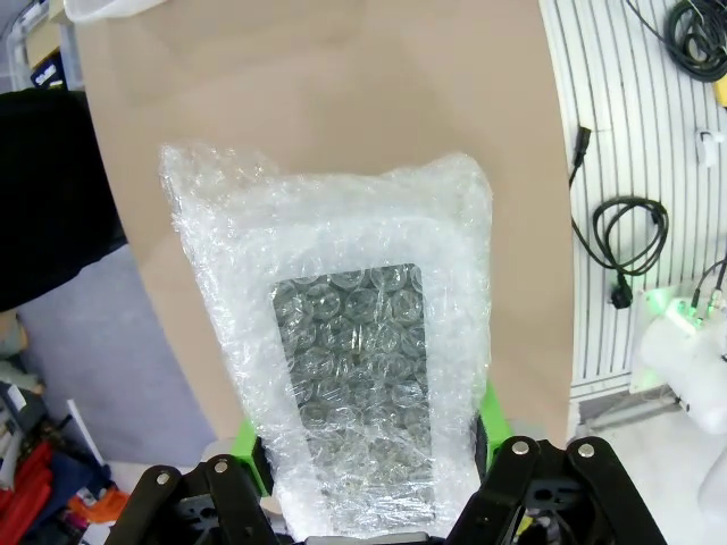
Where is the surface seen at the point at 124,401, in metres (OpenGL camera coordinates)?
(-1.361, -0.689, -1.971)

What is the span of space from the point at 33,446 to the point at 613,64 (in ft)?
11.604

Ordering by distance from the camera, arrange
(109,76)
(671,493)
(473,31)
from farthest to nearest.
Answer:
1. (671,493)
2. (109,76)
3. (473,31)

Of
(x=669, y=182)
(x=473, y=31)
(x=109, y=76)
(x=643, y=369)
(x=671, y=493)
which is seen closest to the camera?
(x=473, y=31)

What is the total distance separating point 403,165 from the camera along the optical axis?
463 millimetres

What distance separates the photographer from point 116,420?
206.0 cm

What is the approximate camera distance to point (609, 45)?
0.484 meters

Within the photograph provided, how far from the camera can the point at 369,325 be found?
10.5 centimetres

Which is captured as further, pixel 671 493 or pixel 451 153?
pixel 671 493

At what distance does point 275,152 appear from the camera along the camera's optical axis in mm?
467

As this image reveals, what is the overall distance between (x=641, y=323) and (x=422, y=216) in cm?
74.5

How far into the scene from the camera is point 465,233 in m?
0.101

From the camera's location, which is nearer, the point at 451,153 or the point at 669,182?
the point at 451,153

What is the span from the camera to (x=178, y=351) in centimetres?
59.8

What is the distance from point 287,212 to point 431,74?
15.43 inches

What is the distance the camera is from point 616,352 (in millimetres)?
686

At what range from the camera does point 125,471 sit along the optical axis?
7.560ft

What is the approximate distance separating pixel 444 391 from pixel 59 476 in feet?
10.494

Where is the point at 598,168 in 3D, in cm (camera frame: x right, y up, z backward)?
(36.2, 17.2, -56.3)

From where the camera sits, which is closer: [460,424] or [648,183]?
[460,424]

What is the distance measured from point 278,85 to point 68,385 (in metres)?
2.466

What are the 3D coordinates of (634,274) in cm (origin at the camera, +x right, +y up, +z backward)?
(43.9, 0.7, -58.1)

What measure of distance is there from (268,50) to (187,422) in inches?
79.89
